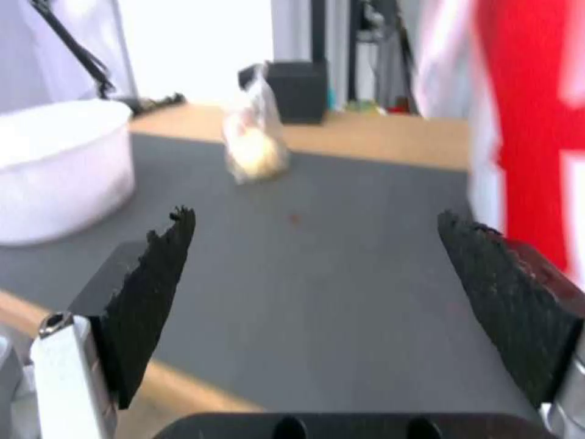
Operator: Of the spot at (253, 225) and the spot at (460, 244), which has the smaller depth?
A. the spot at (460, 244) B. the spot at (253, 225)
Robot: A.
Operator: Let me know the depth of the spot at (106, 216).
A. 72.6 cm B. 45.4 cm
Robot: B.
Operator: From the spot at (370, 247), how far is the spot at (345, 268)?
A. 7.8 cm B. 4.7 cm C. 2.9 cm
Robot: B.
